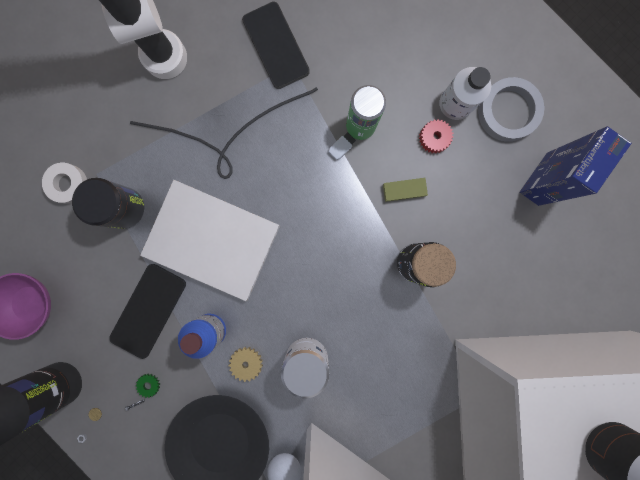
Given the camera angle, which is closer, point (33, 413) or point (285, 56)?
point (33, 413)

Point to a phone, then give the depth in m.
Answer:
(276, 45), 0.832 m

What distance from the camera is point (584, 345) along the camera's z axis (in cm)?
73.0

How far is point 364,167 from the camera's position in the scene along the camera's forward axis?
83.6 centimetres

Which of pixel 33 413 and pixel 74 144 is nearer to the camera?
pixel 33 413

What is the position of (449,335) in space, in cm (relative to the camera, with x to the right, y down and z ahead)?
(22.8, 16.8, 82.8)

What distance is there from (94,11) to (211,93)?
0.26 m

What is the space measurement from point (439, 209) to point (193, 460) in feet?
2.01

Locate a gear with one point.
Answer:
(142, 387)

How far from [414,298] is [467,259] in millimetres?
116

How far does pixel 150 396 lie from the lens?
0.82 metres

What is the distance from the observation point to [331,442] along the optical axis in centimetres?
79.6

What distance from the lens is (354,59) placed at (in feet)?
2.76

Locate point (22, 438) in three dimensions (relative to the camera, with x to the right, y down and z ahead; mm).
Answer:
(-1036, 691, 1639)

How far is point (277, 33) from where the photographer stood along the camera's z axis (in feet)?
2.73

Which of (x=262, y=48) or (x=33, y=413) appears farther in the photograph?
(x=262, y=48)

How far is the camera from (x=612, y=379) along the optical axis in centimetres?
56.7

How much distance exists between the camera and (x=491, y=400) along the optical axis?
2.667 ft

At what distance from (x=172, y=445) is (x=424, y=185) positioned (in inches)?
24.45
